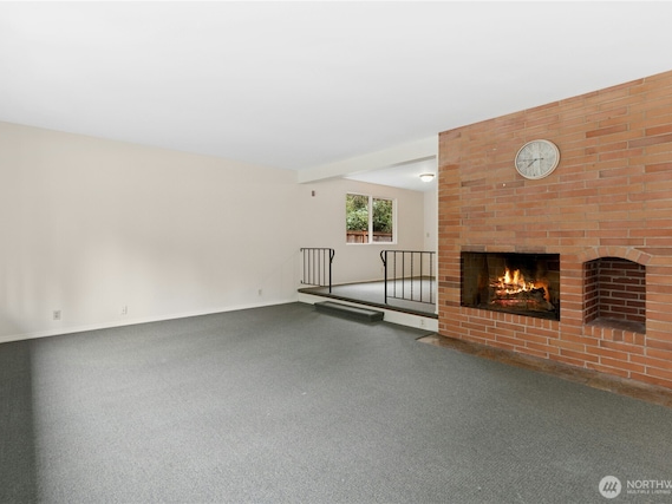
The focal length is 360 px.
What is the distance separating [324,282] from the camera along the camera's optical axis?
7.03m

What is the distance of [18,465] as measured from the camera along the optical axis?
176 centimetres

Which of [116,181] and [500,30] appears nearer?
[500,30]

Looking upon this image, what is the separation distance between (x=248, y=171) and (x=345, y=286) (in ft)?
9.42

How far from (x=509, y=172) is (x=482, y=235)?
695 millimetres

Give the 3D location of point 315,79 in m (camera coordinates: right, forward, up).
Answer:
(-0.17, 2.95, 1.42)

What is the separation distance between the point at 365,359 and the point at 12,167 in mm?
4399

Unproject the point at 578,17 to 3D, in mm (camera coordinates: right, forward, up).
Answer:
(1437, 2164, 1397)

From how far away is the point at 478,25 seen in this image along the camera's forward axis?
2.24m

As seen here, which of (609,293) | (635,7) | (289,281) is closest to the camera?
(635,7)

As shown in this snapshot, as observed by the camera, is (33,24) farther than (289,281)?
No

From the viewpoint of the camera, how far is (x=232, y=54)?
2541mm

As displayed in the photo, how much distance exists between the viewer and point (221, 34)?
2.30m

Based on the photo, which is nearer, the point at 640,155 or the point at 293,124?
the point at 640,155

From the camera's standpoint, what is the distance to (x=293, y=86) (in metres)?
3.08

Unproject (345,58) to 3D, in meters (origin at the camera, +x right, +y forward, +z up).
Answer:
(0.07, 2.62, 1.41)

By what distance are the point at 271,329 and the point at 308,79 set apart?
296 cm

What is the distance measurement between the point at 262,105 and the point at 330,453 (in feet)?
9.99

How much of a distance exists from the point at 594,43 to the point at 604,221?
1425 millimetres

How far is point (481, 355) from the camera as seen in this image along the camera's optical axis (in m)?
3.54

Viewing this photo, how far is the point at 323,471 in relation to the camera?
5.74 feet

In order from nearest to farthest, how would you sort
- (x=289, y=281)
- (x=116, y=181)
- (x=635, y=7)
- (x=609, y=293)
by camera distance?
(x=635, y=7)
(x=609, y=293)
(x=116, y=181)
(x=289, y=281)

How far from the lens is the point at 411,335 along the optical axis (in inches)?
167
